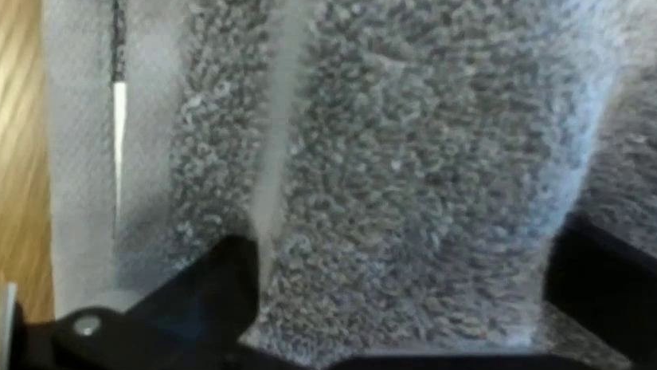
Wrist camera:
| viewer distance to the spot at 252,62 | 5 in |
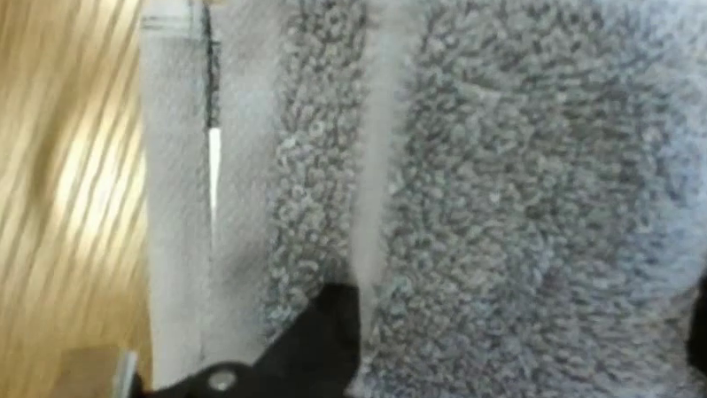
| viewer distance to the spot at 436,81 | 5 in |
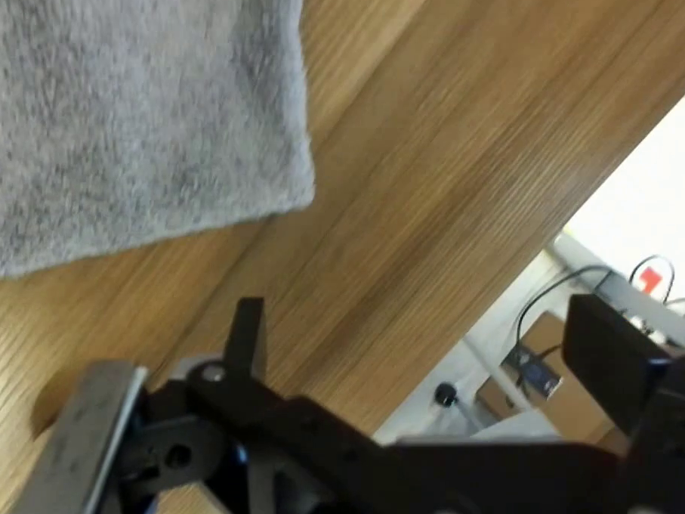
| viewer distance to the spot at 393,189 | 10 in |
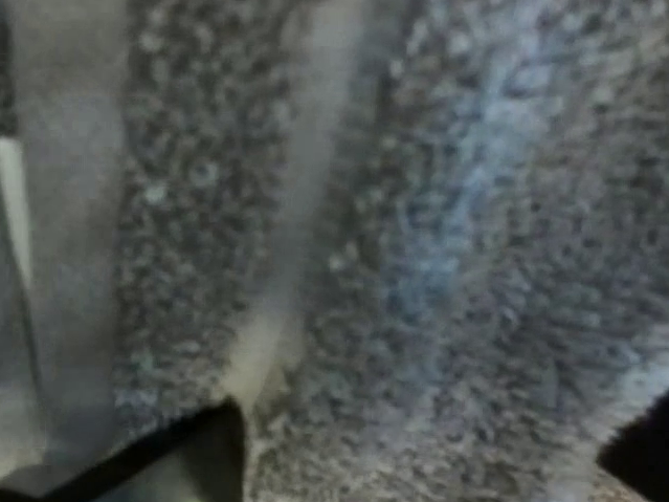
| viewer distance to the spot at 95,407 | 5 in |
